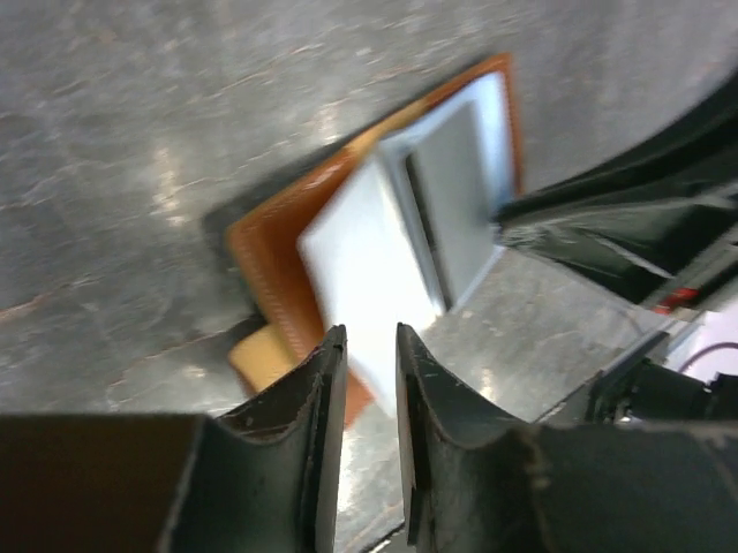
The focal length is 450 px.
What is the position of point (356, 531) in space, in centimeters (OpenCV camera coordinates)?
(-1.0, 13.7, 24.1)

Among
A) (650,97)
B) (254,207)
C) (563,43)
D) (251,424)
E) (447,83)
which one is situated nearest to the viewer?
(251,424)

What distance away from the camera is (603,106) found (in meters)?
0.297

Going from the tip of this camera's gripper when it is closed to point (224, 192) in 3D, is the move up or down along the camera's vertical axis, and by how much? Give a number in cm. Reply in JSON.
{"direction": "up", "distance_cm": 4.7}

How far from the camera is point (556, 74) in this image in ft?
0.823

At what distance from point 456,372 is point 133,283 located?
185 mm

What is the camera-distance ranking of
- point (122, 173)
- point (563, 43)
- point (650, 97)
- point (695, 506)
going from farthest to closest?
point (650, 97) > point (563, 43) > point (122, 173) > point (695, 506)

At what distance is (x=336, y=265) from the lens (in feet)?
0.542

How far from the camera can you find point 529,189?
264 millimetres

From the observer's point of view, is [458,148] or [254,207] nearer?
[254,207]

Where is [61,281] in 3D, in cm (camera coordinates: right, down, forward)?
(-8.5, 0.1, 12.1)

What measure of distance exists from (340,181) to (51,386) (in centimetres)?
11.0

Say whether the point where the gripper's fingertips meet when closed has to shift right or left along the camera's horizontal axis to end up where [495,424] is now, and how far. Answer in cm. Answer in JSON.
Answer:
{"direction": "right", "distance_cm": 2.1}

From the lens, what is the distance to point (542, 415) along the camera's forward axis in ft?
1.212

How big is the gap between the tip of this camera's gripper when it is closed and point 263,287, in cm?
4.0

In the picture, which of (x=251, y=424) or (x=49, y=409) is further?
(x=49, y=409)

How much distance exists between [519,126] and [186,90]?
17.4 cm

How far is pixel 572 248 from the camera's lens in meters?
0.217

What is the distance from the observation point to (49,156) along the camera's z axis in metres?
0.112

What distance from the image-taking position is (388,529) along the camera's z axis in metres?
0.261

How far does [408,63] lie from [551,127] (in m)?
0.121

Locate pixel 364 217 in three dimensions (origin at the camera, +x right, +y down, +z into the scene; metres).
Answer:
(-0.004, -0.023, 0.171)

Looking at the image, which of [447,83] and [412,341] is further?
[447,83]

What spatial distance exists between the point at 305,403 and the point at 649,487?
62 millimetres

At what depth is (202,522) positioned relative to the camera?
0.036 meters

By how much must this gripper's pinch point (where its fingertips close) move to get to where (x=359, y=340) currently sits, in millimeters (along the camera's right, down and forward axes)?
(-5, 5, 32)

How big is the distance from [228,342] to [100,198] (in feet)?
0.206
